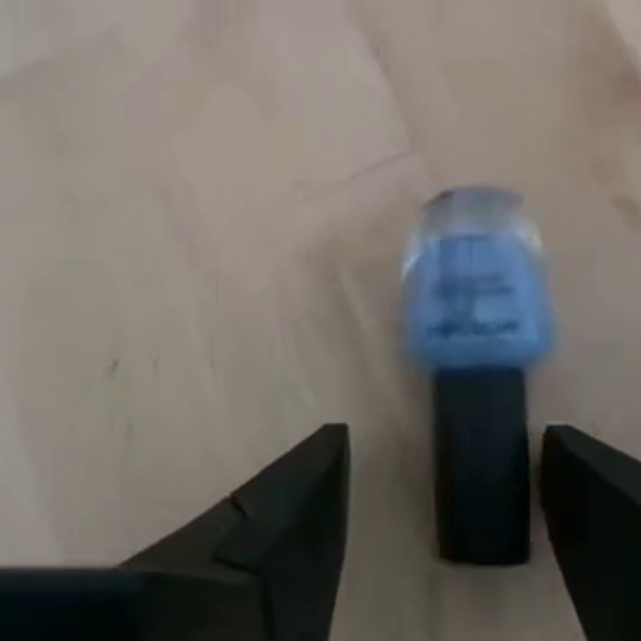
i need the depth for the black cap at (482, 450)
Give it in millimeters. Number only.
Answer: 100
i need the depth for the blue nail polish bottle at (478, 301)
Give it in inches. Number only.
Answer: 3.7
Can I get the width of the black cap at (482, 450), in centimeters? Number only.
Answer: 1.5
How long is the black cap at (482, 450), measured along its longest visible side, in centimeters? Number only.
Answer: 3.2
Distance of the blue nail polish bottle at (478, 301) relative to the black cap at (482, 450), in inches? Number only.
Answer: 1.0
